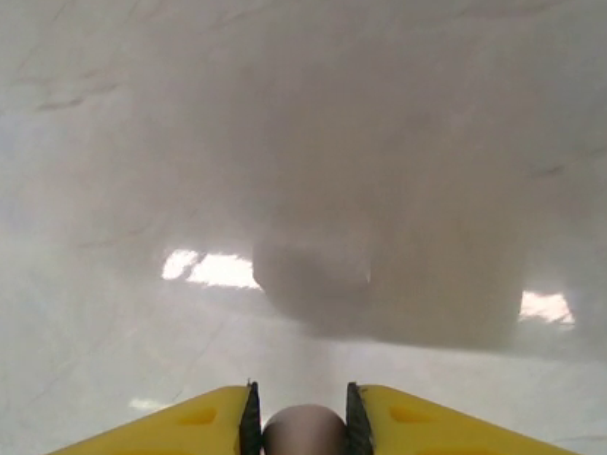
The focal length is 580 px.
the surface at (231, 172) z-depth (centimetres): 9.5
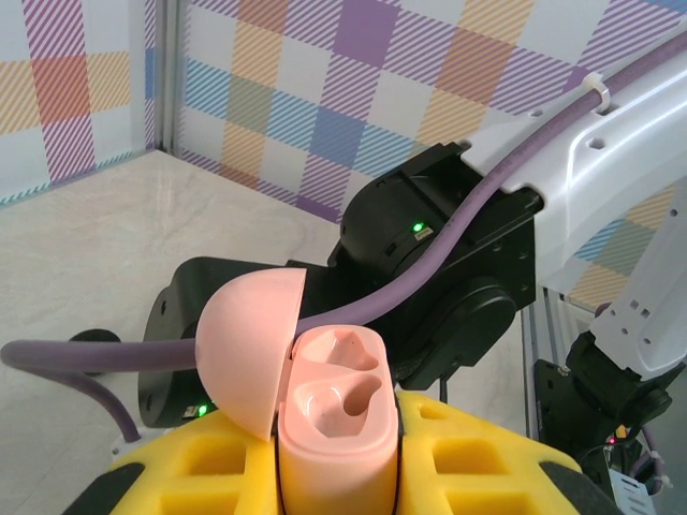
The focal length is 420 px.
the surface at (554, 88) z-depth (centimetres): 60.5
